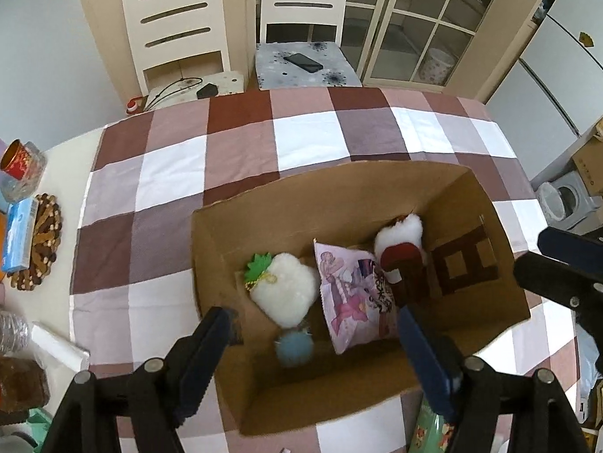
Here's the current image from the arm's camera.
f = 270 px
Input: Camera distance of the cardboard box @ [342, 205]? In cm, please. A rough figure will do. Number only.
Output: 24
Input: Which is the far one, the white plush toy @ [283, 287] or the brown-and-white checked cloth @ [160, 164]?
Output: brown-and-white checked cloth
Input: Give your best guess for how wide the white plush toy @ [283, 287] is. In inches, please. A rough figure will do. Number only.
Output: 3
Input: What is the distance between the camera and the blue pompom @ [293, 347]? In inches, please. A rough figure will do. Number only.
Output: 11
